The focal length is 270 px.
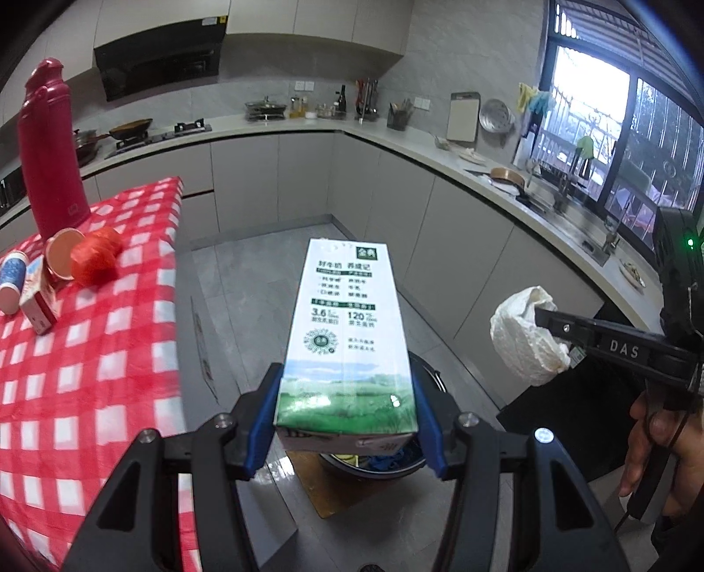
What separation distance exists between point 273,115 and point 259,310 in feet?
4.64

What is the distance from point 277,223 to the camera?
6.281ft

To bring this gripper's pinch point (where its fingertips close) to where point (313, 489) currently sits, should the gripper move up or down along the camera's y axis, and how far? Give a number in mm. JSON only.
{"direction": "down", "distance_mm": 370}

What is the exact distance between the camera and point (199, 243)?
169.5 centimetres

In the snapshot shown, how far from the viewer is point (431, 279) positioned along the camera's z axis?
131.6 centimetres

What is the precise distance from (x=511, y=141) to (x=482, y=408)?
1.46 m

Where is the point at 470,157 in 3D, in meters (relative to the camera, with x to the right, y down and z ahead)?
(0.704, -0.788, 1.219)

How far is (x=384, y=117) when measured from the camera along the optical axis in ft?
6.35

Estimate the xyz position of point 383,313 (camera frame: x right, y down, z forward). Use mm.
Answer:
(20, 7, 132)

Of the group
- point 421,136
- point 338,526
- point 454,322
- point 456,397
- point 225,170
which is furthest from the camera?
point 421,136

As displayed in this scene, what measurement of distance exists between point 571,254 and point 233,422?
96.5 centimetres

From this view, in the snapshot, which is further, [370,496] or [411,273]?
[411,273]

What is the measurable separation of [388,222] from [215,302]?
1.08 m

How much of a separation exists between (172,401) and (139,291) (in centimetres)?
14.5

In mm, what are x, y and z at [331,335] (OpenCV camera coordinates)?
(-5, 16, 119)

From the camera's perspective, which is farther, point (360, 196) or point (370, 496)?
point (360, 196)

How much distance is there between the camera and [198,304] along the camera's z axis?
1.701 feet

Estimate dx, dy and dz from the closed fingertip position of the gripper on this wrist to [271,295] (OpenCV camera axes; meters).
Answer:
(-0.404, -0.058, 1.350)

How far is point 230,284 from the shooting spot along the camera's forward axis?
1.51 metres

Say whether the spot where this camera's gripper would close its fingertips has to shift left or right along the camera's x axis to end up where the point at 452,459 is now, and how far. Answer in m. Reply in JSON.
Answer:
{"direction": "right", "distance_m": 0.031}

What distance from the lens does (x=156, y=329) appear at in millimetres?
202

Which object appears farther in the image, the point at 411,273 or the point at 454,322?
the point at 411,273

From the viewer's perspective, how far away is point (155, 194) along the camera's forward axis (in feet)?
1.36

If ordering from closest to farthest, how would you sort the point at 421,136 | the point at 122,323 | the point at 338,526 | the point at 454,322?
the point at 122,323, the point at 338,526, the point at 454,322, the point at 421,136

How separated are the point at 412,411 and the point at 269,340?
1240mm

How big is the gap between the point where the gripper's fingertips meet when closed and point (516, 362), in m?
0.11

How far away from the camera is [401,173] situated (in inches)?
49.56
